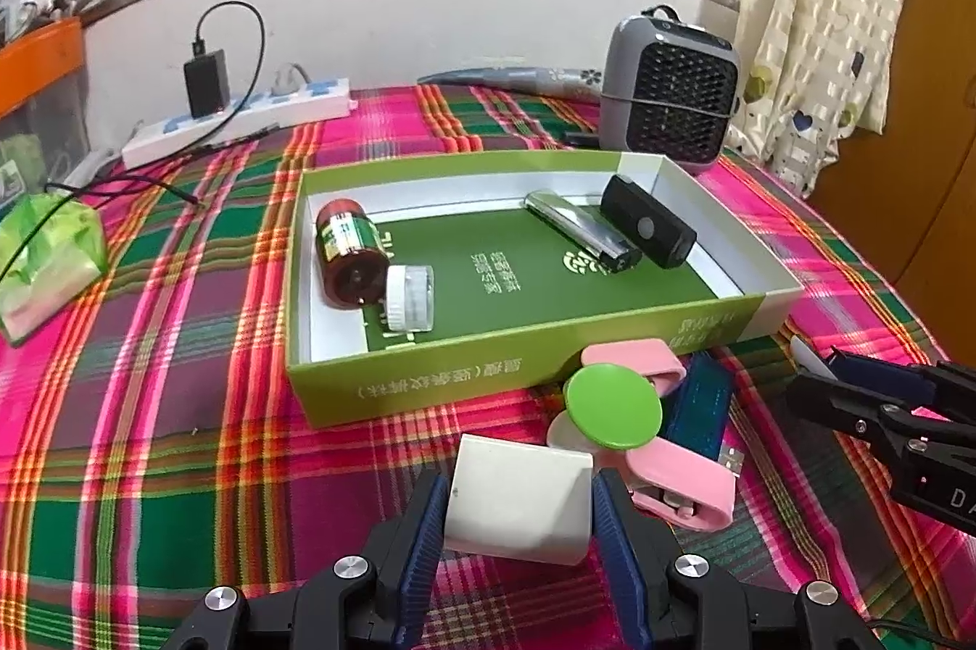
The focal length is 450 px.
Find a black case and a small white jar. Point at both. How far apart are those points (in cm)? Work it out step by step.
Black case: pixel (648, 222), depth ≈ 24.1 cm
Small white jar: pixel (410, 298), depth ≈ 17.0 cm
Gap across the image ≈ 13.0 cm
Depth gap = 24.1 - 17.0 = 7.1 cm
Straight-line distance = √(gap across the image² + depth gap²) = √(13.0² + 7.1²) = 14.8 cm
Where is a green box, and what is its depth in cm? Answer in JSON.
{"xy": [518, 374], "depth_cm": 16.7}
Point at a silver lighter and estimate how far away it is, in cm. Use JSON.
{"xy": [583, 232], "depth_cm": 23.9}
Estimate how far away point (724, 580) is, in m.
0.071
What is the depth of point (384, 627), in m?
0.066
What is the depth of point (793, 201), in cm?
37.1
